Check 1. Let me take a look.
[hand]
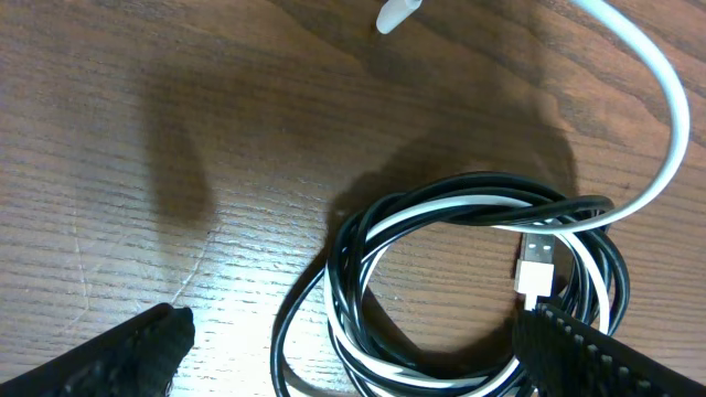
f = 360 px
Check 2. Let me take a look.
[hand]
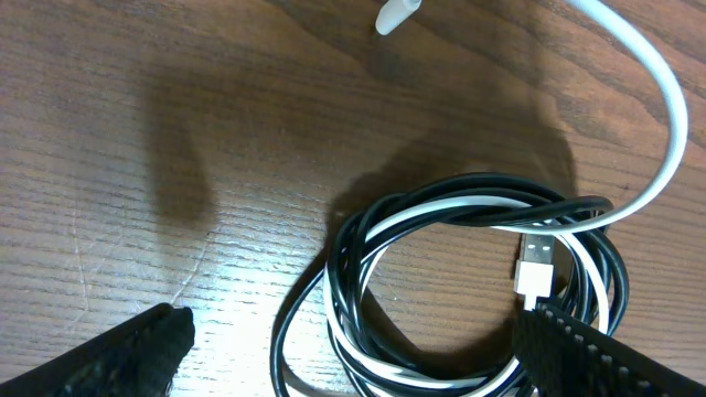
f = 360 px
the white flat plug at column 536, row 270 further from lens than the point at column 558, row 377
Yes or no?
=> Yes.
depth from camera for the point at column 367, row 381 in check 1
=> Roughly 138mm.
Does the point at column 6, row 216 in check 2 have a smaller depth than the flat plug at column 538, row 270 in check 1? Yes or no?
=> Yes.
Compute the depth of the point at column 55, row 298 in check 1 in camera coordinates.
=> Roughly 118mm.
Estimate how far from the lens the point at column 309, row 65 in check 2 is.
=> Roughly 119mm.
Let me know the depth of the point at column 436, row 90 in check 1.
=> Roughly 129mm.
